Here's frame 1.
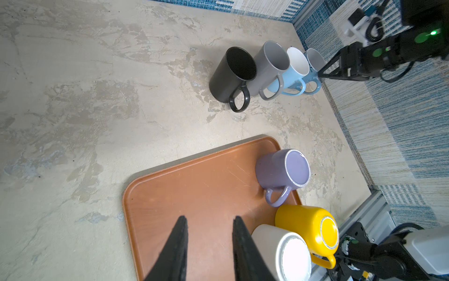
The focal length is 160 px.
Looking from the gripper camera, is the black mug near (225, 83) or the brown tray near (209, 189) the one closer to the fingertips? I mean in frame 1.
brown tray
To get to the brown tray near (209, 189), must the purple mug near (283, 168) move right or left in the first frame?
left
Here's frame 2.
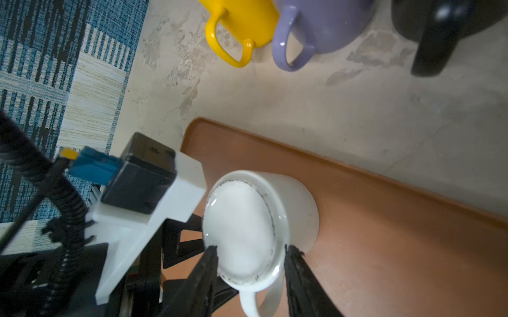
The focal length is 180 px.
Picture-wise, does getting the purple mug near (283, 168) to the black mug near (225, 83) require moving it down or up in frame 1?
up
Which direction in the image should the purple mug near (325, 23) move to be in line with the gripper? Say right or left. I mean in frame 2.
left
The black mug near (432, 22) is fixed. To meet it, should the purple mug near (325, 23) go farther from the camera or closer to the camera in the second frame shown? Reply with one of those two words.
closer
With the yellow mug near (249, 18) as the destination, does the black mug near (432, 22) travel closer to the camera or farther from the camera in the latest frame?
farther
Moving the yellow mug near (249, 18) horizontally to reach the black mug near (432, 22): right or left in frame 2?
right
